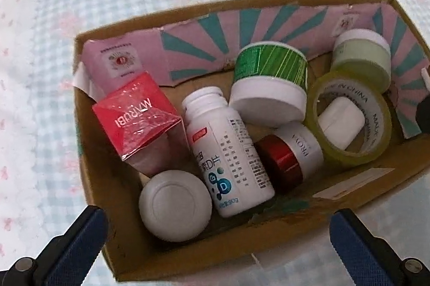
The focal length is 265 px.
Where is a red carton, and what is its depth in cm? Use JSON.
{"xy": [139, 119], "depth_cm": 15.2}
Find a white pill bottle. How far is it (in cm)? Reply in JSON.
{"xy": [229, 151], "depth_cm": 20.8}
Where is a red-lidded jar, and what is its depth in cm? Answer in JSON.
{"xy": [288, 153], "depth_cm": 20.8}
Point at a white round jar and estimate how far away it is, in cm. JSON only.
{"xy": [175, 211], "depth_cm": 19.4}
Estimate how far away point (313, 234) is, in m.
0.142
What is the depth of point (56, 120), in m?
0.247
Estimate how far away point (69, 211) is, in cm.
22.1
